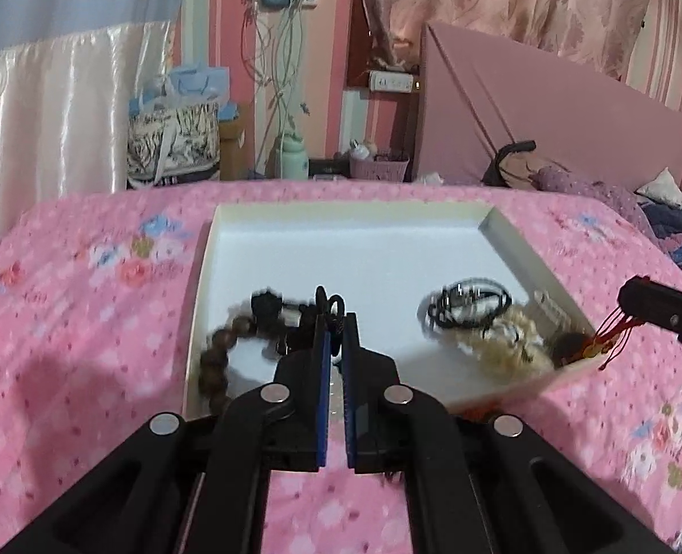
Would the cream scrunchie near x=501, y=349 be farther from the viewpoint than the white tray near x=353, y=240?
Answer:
nope
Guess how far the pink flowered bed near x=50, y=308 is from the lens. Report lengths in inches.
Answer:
9.2 inches
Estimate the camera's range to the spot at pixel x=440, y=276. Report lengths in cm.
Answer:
34.1 centimeters
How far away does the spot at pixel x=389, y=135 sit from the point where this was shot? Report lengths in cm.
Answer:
114.7 centimeters
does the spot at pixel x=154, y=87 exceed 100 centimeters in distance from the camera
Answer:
nope
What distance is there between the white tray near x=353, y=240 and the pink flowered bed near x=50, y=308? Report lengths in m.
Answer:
0.310 meters
